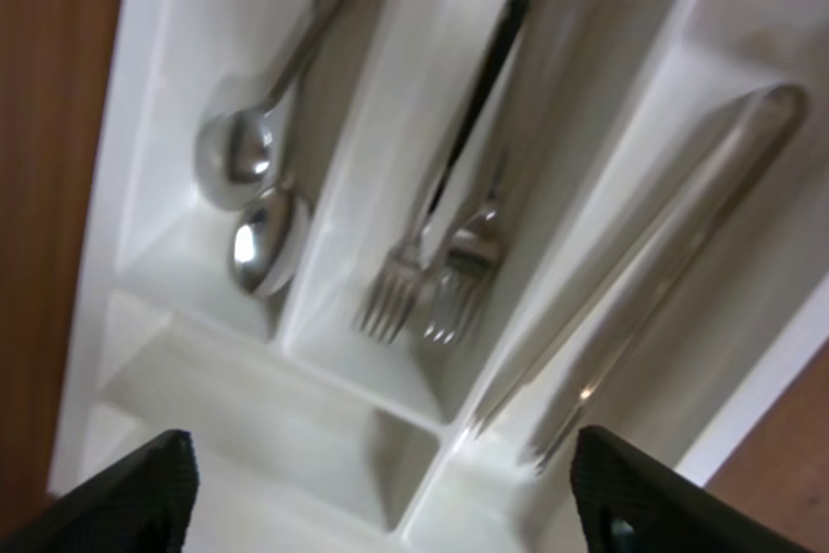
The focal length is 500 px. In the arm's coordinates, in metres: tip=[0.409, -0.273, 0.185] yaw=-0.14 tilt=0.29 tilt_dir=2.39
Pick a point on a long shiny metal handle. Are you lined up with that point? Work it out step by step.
Long shiny metal handle: pixel (722, 178)
Where the gripper would land: (470, 247)
Error right in the image: about 0.116 m
Error up in the image: about 0.040 m
Image right, in the arm's axes = (cos(yaw), sin(yaw)) = (cos(-0.14), sin(-0.14)) = (0.990, -0.140)
Image up, in the arm's axes = (-sin(yaw), cos(yaw)) = (0.140, 0.990)
Move = error right * image right + error up * image up = 0.116 * (0.990, -0.140) + 0.040 * (0.140, 0.990) = (0.120, 0.023) m
Goal = tip + move = (0.409, -0.273) + (0.120, 0.023) = (0.529, -0.250) m
Length of the move = sqrt(0.120^2 + 0.023^2) = 0.122 m
Lined up (within 0.02 m)? 0.122 >= 0.02, so no
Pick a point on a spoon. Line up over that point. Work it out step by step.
Spoon: pixel (235, 140)
Where the gripper would land: (470, 247)
Error right in the image: about -0.132 m
Error up in the image: about 0.053 m
Image right, in the arm's axes = (cos(yaw), sin(yaw)) = (cos(-0.14), sin(-0.14)) = (0.990, -0.140)
Image up, in the arm's axes = (-sin(yaw), cos(yaw)) = (0.140, 0.990)
Move = error right * image right + error up * image up = -0.132 * (0.990, -0.140) + 0.053 * (0.140, 0.990) = (-0.123, 0.071) m
Goal = tip + move = (0.409, -0.273) + (-0.123, 0.071) = (0.286, -0.202) m
Length of the move = sqrt((-0.123)^2 + 0.071^2) = 0.142 m
Lined up before the move (within 0.02 m)? 0.142 >= 0.02, so no
